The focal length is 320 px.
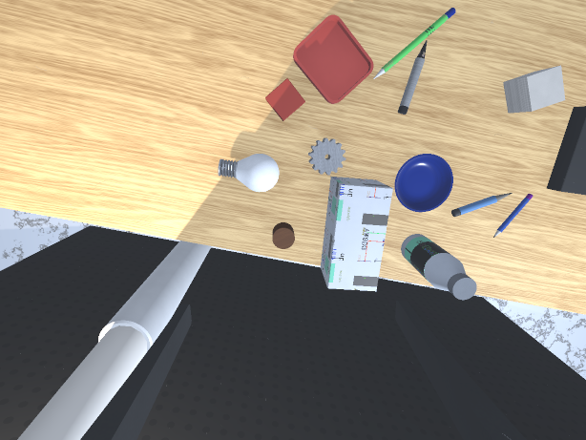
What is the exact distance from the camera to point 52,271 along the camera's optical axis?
96.1 centimetres

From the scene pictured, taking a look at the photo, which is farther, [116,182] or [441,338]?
[441,338]

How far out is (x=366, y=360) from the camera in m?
0.888

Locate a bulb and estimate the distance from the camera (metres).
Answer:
(252, 171), 0.440 metres

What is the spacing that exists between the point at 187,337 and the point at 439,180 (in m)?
0.684

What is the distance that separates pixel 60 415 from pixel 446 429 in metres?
0.729

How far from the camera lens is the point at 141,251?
121.9 cm

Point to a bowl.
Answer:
(424,182)

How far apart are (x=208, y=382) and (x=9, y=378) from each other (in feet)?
1.197

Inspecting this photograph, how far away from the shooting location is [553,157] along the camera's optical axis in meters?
0.511

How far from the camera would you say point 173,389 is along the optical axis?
65.7 centimetres

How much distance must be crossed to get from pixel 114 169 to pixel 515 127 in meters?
0.616

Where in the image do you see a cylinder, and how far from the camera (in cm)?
(282,236), 49.1 cm

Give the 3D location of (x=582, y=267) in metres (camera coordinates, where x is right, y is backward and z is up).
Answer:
(0.497, -0.566, -0.081)

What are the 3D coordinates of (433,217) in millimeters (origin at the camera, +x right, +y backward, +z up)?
(228, -528, 5)

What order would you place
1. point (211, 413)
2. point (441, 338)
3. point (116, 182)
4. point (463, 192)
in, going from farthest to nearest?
point (441, 338) > point (211, 413) > point (463, 192) > point (116, 182)

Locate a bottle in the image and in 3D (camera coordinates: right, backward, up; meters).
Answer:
(438, 266), at (0.193, -0.433, -0.061)

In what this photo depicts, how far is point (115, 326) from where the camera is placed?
530mm

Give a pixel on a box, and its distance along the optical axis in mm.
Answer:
(355, 233), 445 mm

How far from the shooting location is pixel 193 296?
100.1cm

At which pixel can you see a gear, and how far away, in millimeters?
(330, 160), 474 millimeters

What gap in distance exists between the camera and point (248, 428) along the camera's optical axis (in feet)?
2.015

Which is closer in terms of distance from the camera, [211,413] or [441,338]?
[211,413]
